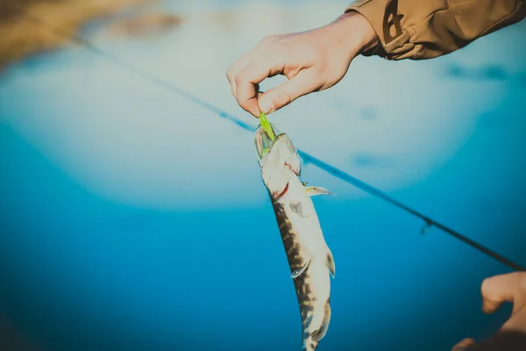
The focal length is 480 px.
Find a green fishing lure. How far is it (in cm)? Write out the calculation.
Position in the image: (266, 129)
Edges: (262, 112), (269, 149)
Apparent span = √((269 - 262)² + (149 - 112)²) = 38 px
Actual span ≈ 3.6 cm
Depth = focal length · actual span / apparent span = 480 · 3.6 / 38 = 45.5 cm
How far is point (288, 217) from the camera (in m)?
0.485
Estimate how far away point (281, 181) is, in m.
0.464
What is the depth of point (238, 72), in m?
0.464
